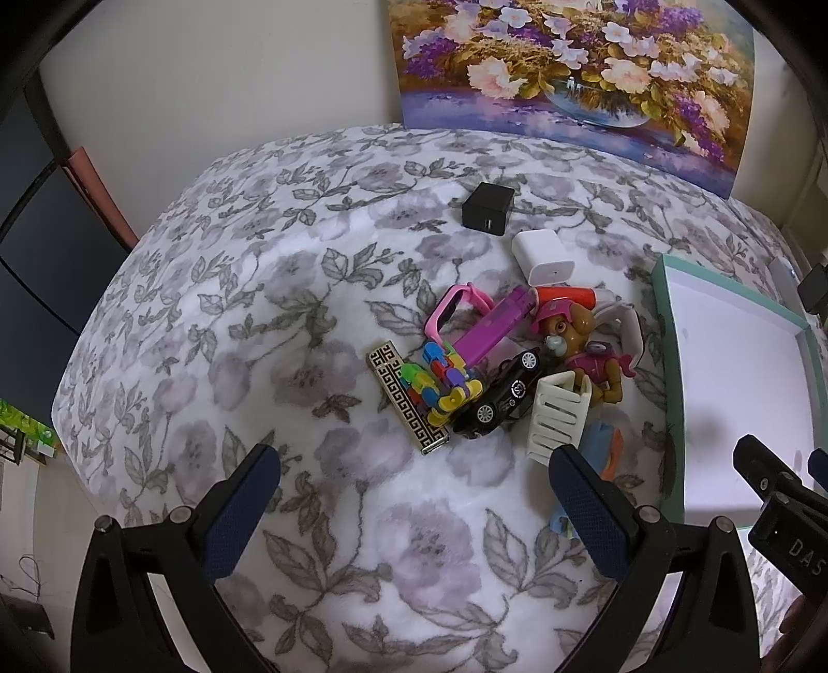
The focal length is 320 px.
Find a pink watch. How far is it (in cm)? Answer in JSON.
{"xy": [481, 302], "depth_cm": 23.0}
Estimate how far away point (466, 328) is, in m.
0.236
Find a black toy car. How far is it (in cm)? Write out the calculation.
Position in the image: (510, 396)
Endpoints: (490, 383), (524, 412)
Apparent size = √((524 − 490)² + (412 − 383)²) = 45 px
Real size ≈ 2.7 cm
Depth = focal length × real size / apparent size = 320 × 2.7 / 45 = 19.2 cm
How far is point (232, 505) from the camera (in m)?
0.070
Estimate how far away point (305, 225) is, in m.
0.329
